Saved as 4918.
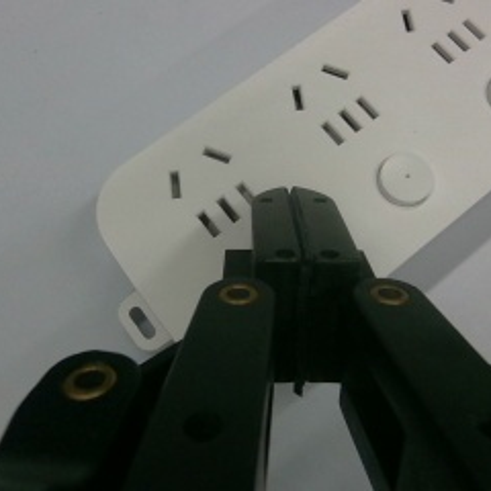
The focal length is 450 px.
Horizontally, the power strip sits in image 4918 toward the right.
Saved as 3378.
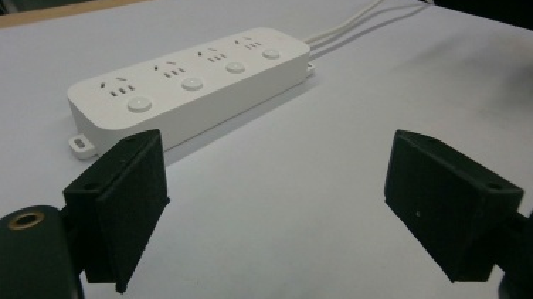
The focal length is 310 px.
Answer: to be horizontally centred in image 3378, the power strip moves right.
